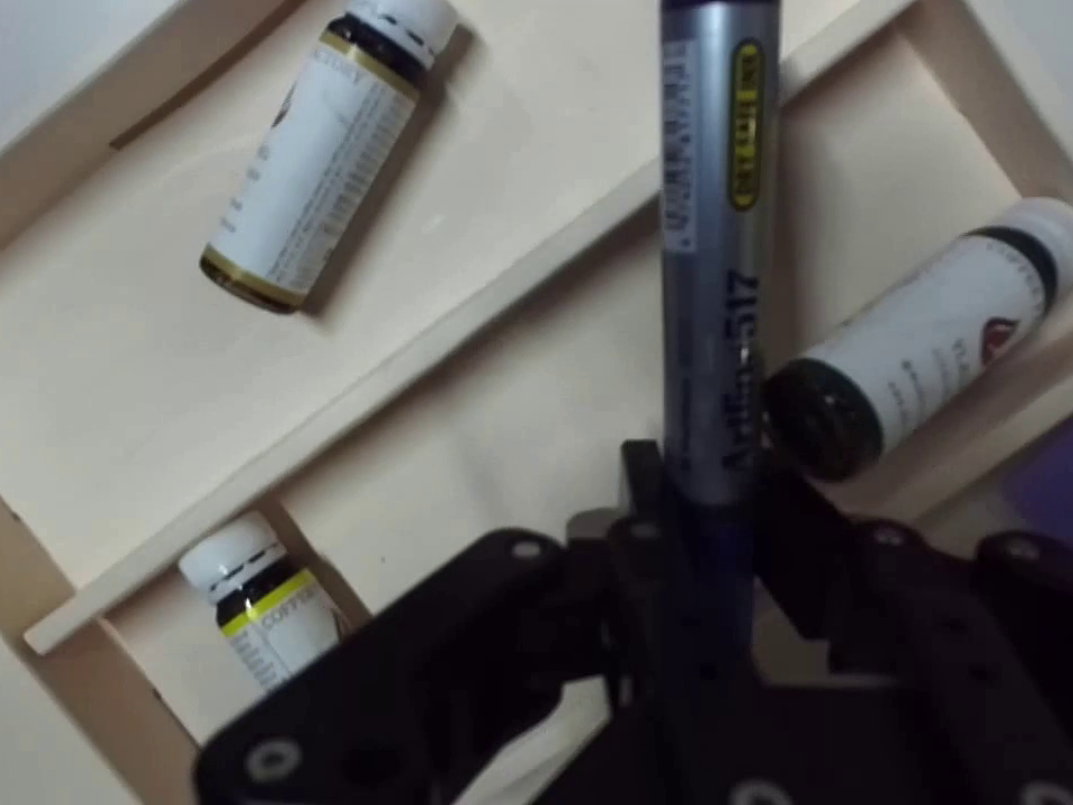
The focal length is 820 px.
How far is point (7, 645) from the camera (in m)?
0.195
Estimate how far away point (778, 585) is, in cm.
14.6
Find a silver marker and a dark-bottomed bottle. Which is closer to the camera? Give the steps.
Silver marker: at (720, 246), depth ≈ 12.9 cm
Dark-bottomed bottle: at (931, 334), depth ≈ 15.2 cm
Compare the depths: 12.9 < 15.2
Answer: silver marker
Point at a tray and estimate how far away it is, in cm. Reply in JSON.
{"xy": [142, 403], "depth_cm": 20.6}
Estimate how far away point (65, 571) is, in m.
0.214
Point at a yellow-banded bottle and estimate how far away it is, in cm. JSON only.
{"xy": [267, 604], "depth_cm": 19.4}
